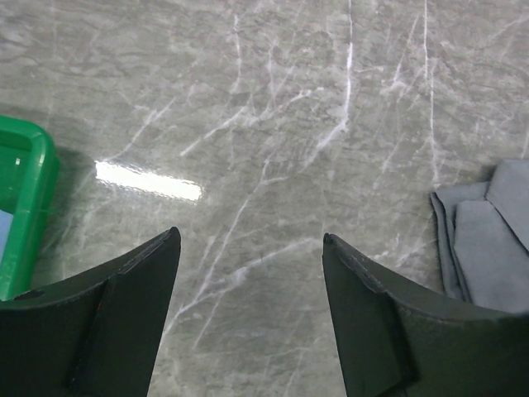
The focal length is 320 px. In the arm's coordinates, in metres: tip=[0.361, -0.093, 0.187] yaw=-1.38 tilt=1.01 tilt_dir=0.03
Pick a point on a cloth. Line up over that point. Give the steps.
Cloth: pixel (482, 217)
Going straight down, the gripper lands at: (214, 236)
Offset right in the picture ≈ 0.289 m
Offset up in the picture ≈ 0.025 m
Picture right, in the arm's axes = (cos(yaw), sin(yaw)) = (cos(-1.38), sin(-1.38)) = (0.190, -0.982)
Picture up, in the arm's axes = (-sin(yaw), cos(yaw)) = (0.982, 0.190)
Move = offset right × picture right + offset up × picture up = 0.289 × (0.190, -0.982) + 0.025 × (0.982, 0.190) = (0.079, -0.279) m
New position = tip + move = (0.361, -0.093) + (0.079, -0.279) = (0.440, -0.372) m
Distance to move = √(0.079² + (-0.279)²) = 0.290 m
Lined up to begin with (within 0.02 m)? 0.290 ≥ 0.02, so no
